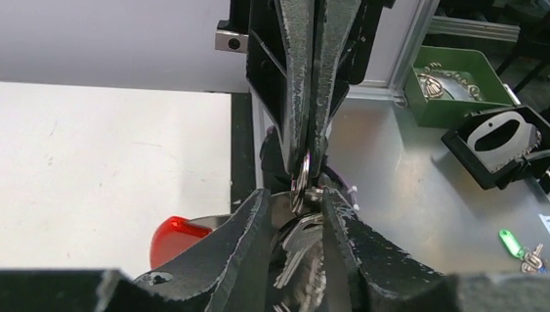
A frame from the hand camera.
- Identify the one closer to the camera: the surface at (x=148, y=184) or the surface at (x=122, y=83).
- the surface at (x=148, y=184)
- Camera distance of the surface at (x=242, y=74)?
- 84.1 centimetres
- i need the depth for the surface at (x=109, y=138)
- 67.6 centimetres
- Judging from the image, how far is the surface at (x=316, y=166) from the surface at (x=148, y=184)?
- 51.2 centimetres
